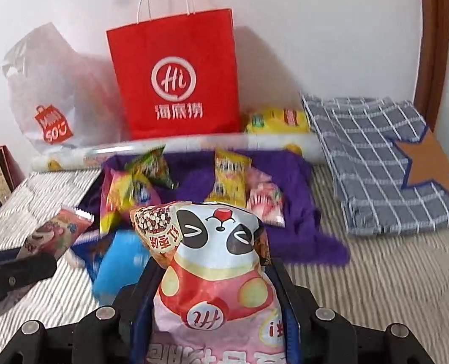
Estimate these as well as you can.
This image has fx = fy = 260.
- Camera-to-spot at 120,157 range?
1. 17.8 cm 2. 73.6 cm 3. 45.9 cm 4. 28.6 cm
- 3.
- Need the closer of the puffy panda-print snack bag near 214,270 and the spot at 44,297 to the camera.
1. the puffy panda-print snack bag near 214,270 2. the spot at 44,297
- 1.
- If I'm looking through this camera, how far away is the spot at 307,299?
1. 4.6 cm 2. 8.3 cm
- 2.
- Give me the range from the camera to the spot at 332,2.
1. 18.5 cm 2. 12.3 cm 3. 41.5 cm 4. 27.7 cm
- 3.
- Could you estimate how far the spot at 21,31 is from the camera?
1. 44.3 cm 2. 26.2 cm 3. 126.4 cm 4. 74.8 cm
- 1.
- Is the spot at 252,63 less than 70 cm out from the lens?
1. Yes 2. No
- 1.
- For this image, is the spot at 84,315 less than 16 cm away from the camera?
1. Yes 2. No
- 2.
